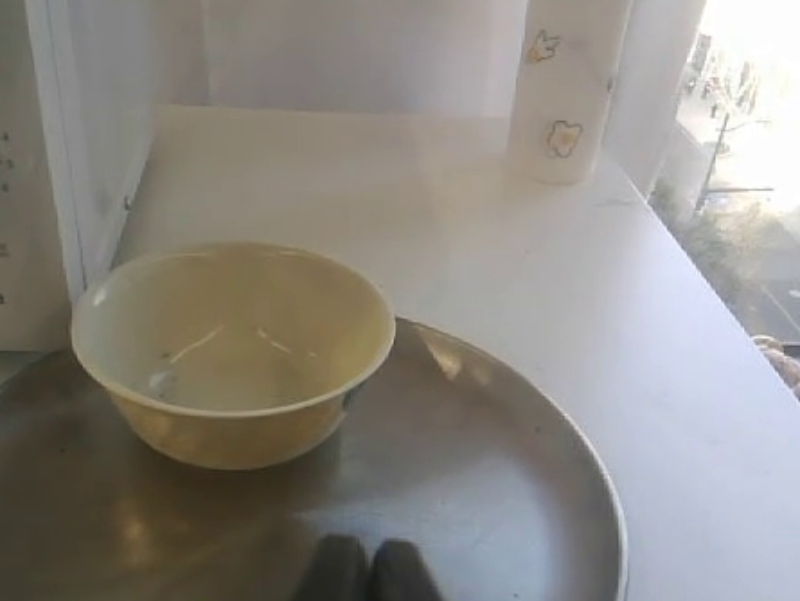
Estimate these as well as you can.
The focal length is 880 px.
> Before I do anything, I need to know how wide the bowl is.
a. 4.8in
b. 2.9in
a.
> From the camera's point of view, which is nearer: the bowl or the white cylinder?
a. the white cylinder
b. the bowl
b.
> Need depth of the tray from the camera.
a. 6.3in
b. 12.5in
b.
